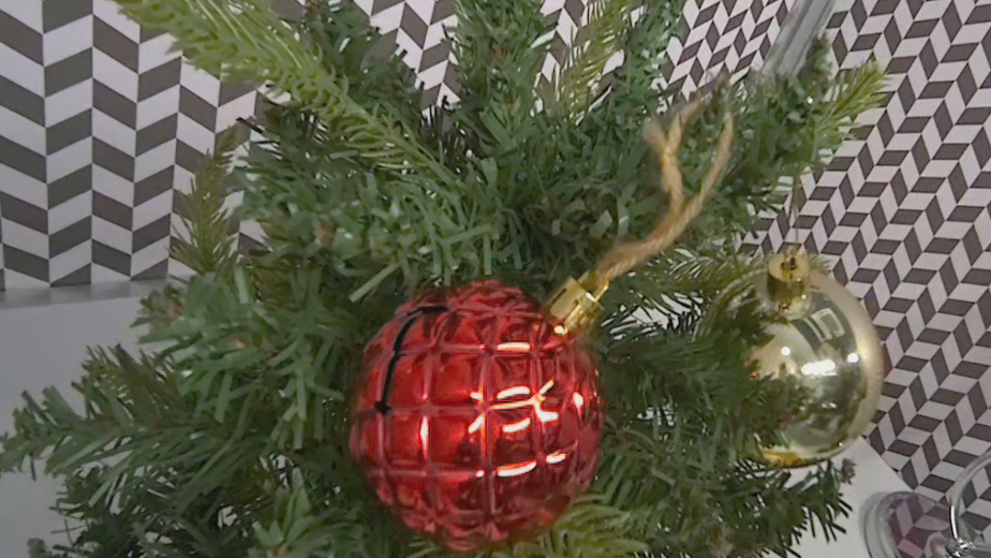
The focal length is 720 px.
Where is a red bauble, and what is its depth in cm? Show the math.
Pixel: (475, 408)
Edge pixels: (383, 326), (566, 506)
Size in the image = √((566 - 383)² + (506 - 326)²) = 257 px
Actual size ≈ 5.2 cm
Distance = focal length · actual size / size in the image = 720 · 5.2 / 257 = 14.6 cm
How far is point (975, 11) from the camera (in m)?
0.701
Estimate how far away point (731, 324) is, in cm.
20.1
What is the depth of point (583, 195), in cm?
16.5
